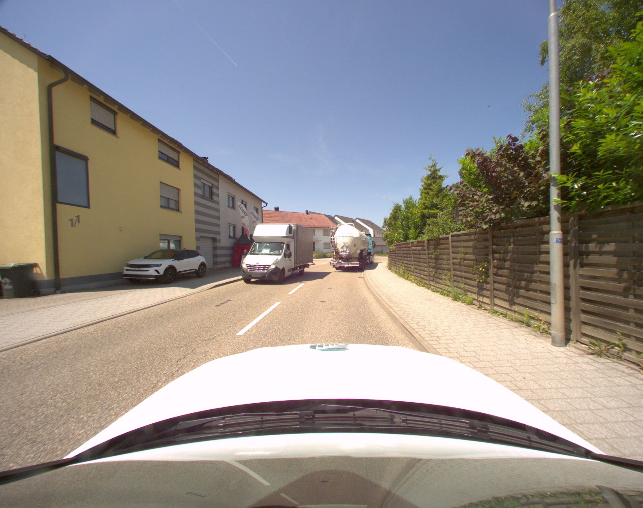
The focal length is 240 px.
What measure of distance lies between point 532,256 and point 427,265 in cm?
476

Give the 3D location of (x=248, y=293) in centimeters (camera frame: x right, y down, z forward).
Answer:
(-286, 151, 895)

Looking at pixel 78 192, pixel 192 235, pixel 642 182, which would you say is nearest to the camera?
pixel 642 182

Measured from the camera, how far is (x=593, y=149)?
2516mm

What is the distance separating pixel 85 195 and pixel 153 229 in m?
3.50

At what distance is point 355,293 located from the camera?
30.1ft

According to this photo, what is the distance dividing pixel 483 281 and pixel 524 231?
1.63m

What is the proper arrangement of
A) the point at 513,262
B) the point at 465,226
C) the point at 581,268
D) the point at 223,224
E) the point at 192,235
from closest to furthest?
1. the point at 581,268
2. the point at 513,262
3. the point at 465,226
4. the point at 192,235
5. the point at 223,224

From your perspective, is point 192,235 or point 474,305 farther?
point 192,235

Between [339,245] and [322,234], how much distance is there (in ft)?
107

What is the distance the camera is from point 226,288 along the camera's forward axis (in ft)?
33.5

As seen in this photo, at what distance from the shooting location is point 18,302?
7001 mm

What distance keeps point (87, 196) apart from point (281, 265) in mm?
8055

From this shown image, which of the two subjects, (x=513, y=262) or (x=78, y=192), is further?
(x=78, y=192)

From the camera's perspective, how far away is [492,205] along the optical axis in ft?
15.1

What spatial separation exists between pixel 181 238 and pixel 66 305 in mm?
9166

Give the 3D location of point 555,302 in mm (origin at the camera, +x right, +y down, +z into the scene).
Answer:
(3245, 702, 3404)

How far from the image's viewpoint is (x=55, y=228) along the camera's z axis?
26.9 ft

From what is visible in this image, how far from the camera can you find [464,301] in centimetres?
625

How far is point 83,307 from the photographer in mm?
6375

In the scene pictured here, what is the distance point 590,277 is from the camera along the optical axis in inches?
125

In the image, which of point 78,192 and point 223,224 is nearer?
point 78,192

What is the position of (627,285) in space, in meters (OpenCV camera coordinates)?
(3.44, 0.37, 2.74)
